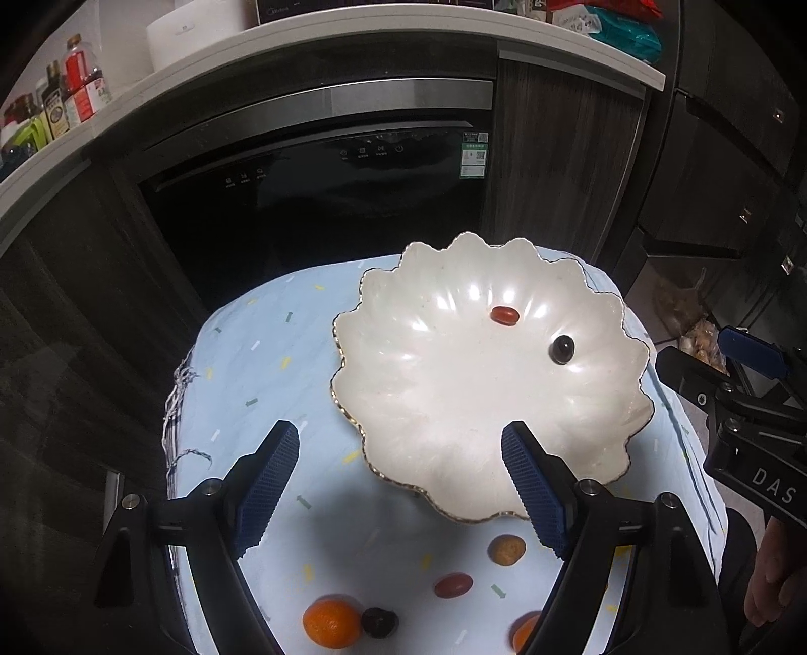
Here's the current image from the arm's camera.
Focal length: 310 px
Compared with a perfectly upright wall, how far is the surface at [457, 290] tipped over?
47°.
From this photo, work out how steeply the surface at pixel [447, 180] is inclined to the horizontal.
89°.
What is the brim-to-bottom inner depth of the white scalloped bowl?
59 mm.
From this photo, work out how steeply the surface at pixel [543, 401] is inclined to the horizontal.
3°.
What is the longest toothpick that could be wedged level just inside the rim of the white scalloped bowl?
265 mm.
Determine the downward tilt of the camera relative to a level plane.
52°.
